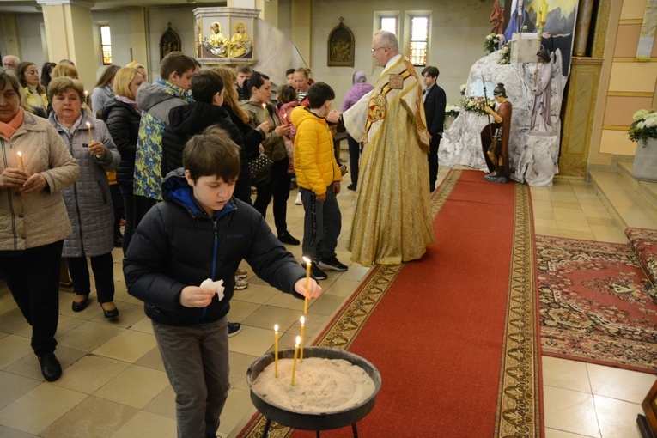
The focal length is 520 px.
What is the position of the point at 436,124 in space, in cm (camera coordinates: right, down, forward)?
(151, -132, 728)

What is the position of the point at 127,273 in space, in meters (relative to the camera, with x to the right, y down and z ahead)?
(-0.71, 0.19, 1.84)

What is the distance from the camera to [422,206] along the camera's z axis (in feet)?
15.7

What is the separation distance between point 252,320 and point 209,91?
1587 mm

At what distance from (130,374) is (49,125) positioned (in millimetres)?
1444

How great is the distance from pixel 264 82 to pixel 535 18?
284 inches

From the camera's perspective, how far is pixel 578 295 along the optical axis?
421 centimetres

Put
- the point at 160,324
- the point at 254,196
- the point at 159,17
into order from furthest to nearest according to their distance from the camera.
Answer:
the point at 159,17 → the point at 254,196 → the point at 160,324

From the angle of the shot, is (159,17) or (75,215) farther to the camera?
(159,17)

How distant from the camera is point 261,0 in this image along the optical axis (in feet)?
37.4

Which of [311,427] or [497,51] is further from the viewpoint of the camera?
[497,51]

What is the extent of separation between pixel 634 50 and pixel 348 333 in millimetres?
8299

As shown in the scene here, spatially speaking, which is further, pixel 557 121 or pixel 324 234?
pixel 557 121

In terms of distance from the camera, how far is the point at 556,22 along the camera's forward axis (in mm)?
9203

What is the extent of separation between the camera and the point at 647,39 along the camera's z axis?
875cm

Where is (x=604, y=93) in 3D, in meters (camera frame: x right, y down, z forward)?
(4.86, -2.22, 9.21)

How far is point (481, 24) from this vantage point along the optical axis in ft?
45.9

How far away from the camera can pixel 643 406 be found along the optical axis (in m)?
2.65

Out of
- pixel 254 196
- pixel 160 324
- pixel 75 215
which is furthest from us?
pixel 254 196

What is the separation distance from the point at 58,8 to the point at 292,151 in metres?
11.8

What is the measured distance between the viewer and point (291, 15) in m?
15.2

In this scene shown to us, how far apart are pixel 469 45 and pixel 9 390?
13873 mm

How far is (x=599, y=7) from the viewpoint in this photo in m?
8.99
